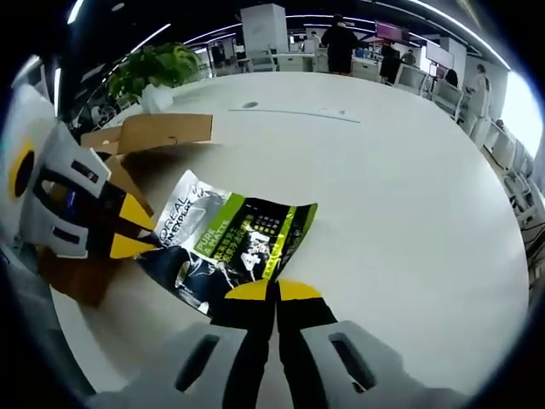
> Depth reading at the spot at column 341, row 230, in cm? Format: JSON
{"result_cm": 14.8}
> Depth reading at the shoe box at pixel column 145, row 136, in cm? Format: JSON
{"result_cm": 14.2}
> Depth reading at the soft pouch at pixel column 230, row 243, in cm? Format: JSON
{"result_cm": 14.7}
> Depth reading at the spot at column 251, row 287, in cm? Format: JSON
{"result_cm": 9.4}
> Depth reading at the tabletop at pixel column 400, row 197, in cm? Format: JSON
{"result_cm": 16.4}
